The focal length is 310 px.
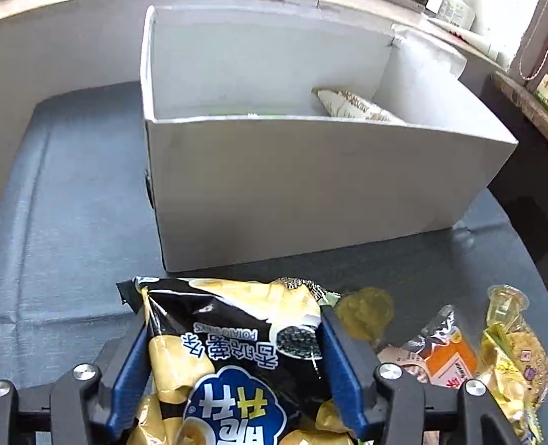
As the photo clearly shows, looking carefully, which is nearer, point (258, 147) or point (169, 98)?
point (258, 147)

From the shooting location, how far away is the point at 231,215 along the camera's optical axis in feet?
0.546

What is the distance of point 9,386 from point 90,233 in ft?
0.553

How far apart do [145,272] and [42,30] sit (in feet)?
1.042

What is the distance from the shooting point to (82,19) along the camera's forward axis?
24.7 cm

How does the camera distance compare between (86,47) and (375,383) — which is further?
(86,47)

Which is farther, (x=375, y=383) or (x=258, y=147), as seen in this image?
(x=258, y=147)

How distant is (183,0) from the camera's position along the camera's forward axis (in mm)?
281

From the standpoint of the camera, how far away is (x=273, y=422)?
88 millimetres

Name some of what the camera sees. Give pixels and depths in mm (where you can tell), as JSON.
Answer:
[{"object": "blue table", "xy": [68, 235], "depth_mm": 196}, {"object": "orange packet", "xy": [445, 355], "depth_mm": 182}, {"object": "white box", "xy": [320, 190], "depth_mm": 171}, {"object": "black chip bag", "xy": [234, 396], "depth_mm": 88}, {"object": "yellow packet", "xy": [516, 360]}, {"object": "jelly cup", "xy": [365, 310], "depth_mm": 184}]

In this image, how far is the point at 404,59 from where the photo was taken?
0.314 m

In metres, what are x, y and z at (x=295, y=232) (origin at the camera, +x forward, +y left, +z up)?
(0.201, -0.014, -0.006)

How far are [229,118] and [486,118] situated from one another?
0.834ft

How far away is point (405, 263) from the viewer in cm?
25.0

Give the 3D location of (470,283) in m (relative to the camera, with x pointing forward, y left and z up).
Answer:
(0.254, -0.195, -0.056)

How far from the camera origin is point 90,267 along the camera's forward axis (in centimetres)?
18.6

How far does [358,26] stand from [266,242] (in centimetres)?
27.6

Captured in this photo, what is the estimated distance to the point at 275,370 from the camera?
9.4 cm
